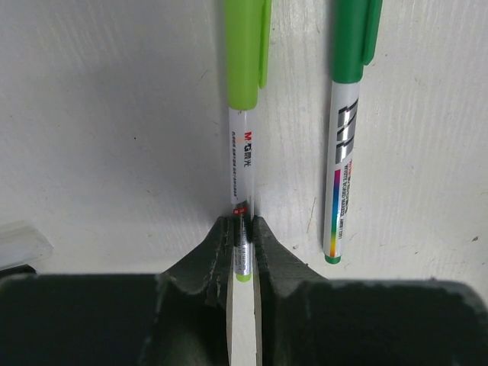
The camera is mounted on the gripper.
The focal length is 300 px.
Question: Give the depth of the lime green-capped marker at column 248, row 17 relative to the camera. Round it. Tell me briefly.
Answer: About 4 inches.

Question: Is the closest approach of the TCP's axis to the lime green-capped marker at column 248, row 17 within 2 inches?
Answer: no

